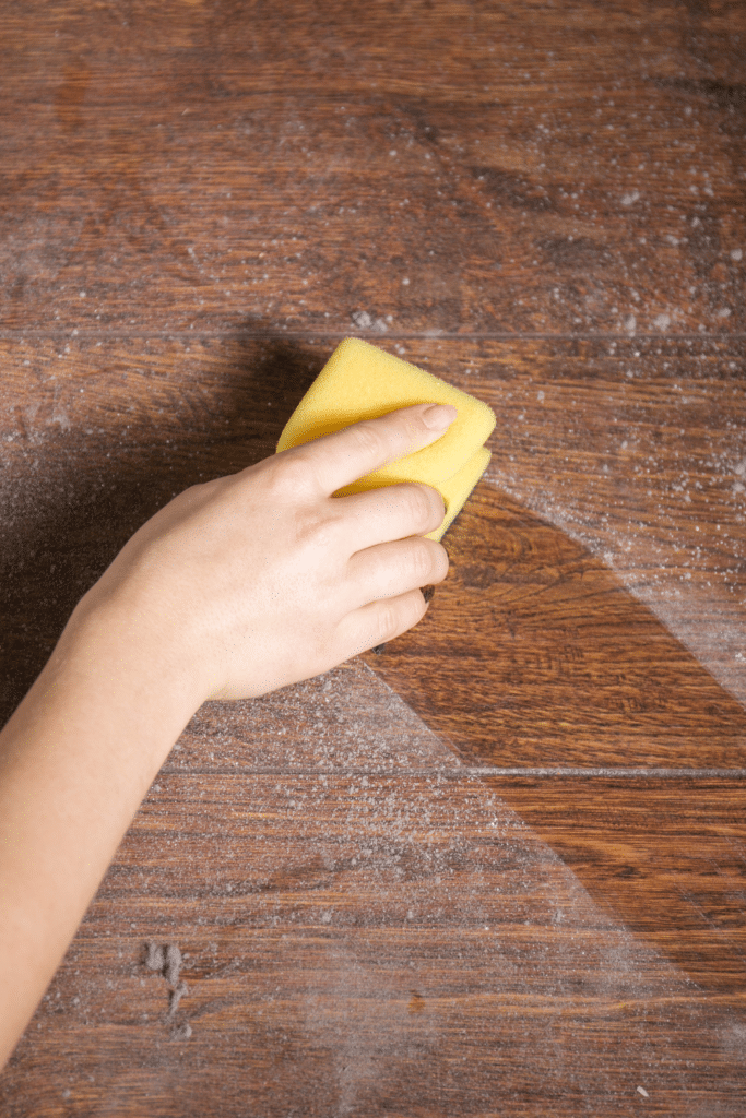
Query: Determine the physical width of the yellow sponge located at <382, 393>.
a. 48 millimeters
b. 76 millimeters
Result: b
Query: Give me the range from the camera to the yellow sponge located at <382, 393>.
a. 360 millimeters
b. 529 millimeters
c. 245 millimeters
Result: a
